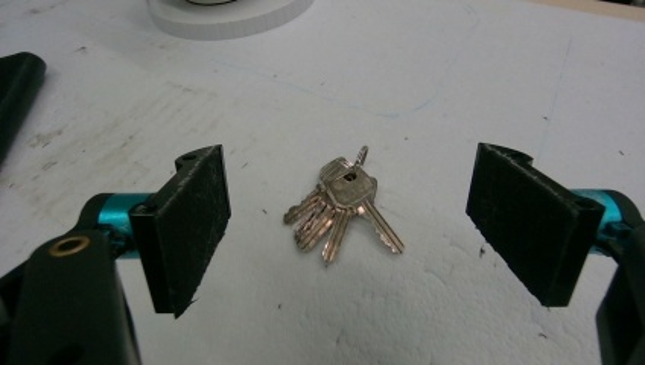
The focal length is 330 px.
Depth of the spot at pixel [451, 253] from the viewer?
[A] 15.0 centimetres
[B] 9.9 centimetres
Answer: A
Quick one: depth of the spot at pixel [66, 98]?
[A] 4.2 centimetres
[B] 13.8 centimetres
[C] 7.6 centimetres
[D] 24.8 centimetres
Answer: D
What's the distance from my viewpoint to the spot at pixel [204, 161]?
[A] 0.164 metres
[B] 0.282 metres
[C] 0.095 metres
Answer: C
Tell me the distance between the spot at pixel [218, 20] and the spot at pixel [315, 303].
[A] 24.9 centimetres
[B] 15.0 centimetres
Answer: A
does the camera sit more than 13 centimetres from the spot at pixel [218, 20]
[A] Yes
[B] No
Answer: A
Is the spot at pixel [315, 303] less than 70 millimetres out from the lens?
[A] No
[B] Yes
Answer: A
